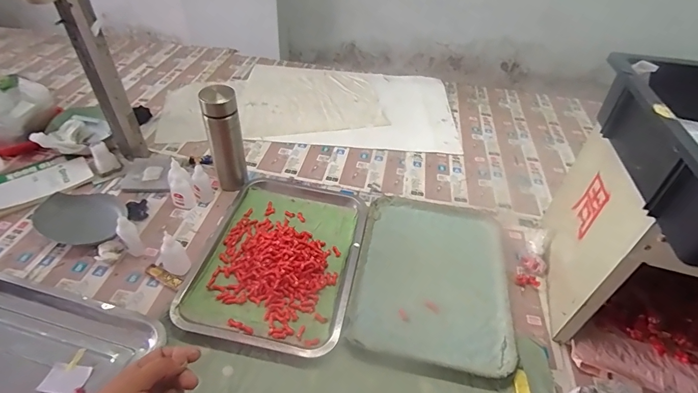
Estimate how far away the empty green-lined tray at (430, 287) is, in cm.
68.6
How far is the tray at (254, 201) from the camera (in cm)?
68.0
